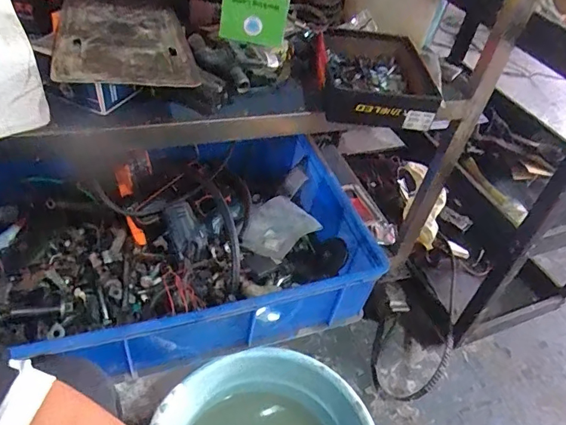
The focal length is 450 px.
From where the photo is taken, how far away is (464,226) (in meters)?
1.231

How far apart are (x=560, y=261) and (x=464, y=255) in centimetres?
40.8

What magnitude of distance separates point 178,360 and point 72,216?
0.360 meters

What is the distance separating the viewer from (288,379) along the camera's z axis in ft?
2.845

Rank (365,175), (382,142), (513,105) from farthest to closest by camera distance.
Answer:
1. (382,142)
2. (365,175)
3. (513,105)

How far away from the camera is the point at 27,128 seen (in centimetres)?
56.4

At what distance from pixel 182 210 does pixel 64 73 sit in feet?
1.233

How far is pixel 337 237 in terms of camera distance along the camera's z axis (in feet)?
3.017

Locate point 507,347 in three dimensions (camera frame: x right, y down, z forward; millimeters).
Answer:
(550, 331, 1106)

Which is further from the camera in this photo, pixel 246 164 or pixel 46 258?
pixel 246 164

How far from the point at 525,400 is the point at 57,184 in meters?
1.124

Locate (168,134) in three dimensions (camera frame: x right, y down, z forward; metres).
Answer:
(-0.165, -0.112, 0.648)

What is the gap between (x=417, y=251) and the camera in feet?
3.668

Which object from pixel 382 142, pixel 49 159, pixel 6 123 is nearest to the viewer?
pixel 6 123

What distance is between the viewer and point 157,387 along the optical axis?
3.181 ft

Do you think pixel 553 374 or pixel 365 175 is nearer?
pixel 553 374

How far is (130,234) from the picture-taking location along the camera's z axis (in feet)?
3.015

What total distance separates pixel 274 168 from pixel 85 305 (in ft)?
1.709

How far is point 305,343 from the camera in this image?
1.051 m

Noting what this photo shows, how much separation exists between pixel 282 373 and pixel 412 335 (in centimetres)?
39.1

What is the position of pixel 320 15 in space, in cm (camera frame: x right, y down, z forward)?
(6.1, -31.8, 72.8)

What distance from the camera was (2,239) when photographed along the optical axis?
896 mm

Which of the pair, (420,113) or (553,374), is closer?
(420,113)
